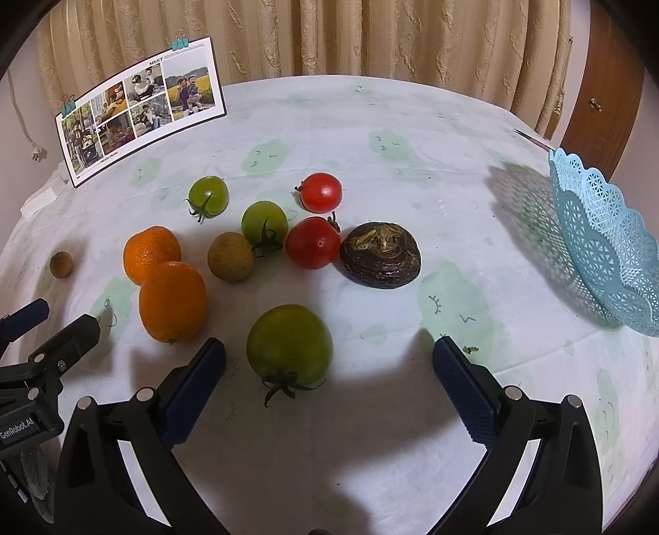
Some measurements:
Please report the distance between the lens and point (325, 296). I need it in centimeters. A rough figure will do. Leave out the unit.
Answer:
13
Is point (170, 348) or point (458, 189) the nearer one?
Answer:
point (170, 348)
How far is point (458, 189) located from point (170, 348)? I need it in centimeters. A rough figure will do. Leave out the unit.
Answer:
24
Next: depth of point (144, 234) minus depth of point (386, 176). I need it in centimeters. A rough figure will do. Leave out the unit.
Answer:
-7
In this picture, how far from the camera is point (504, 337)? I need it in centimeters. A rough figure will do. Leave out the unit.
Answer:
11
